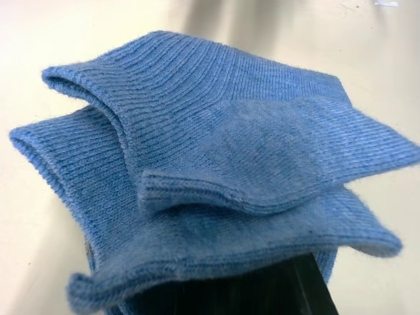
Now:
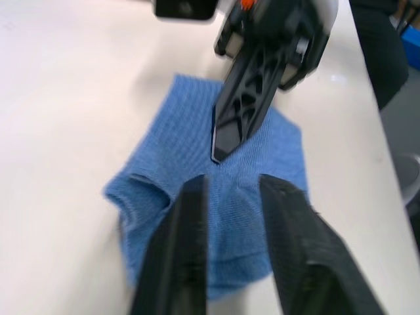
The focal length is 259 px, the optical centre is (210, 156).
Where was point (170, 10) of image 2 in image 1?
out of view
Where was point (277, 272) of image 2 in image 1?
on the gripper
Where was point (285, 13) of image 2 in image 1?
out of view
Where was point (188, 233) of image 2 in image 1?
on the gripper
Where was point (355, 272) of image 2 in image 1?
on the gripper
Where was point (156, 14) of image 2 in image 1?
out of view
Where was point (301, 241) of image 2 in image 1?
on the gripper
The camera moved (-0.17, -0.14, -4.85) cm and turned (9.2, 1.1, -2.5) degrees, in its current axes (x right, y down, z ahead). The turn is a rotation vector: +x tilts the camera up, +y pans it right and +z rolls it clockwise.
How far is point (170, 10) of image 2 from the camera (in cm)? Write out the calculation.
Same point in image 1: out of view, so can't triangulate
Depth ≈ 17.1 cm
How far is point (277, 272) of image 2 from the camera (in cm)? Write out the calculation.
Same point in image 1: it moves with the camera, so can't triangulate
Depth ≈ 7.3 cm
